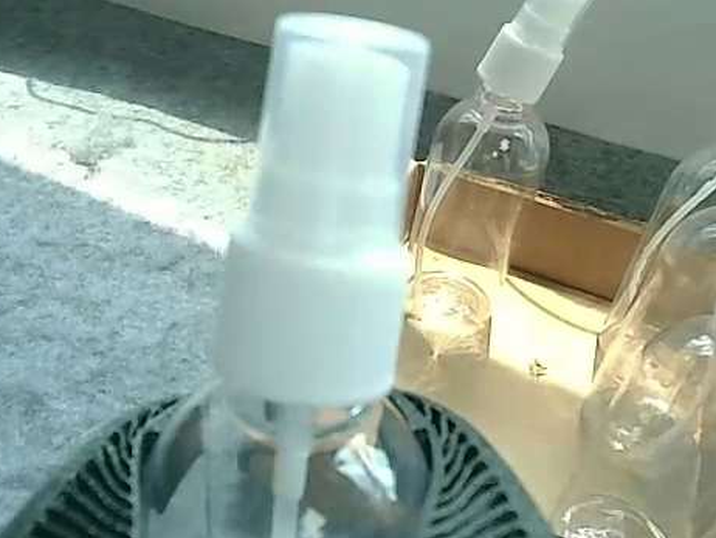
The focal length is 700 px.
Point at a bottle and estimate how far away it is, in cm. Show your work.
Position in the image: (490, 140)
Opposite edges: (434, 135), (544, 168)
Apparent size = √((544 - 434)² + (168 - 135)²) = 115 px
Real size ≈ 4.0 cm
Distance = focal length × real size / apparent size = 700 × 4.0 / 115 = 24.3 cm
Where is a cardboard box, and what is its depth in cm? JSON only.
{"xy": [521, 396], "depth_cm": 26.7}
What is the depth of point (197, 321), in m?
0.287
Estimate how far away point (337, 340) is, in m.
0.086
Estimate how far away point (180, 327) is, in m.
0.283
